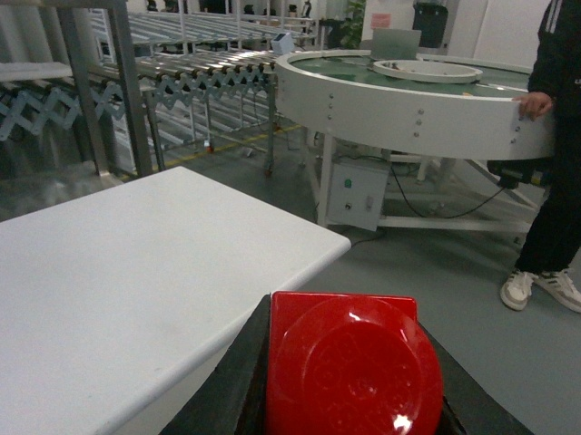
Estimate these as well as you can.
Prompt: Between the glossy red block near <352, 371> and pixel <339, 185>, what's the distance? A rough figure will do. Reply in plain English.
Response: They're about 170 centimetres apart.

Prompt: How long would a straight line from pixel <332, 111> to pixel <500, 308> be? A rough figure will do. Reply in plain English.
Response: I'd say 114 centimetres.

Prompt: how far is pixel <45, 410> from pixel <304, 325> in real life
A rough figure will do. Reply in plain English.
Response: roughly 40 centimetres

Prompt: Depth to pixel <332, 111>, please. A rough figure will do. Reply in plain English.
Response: Somewhere near 157 centimetres.

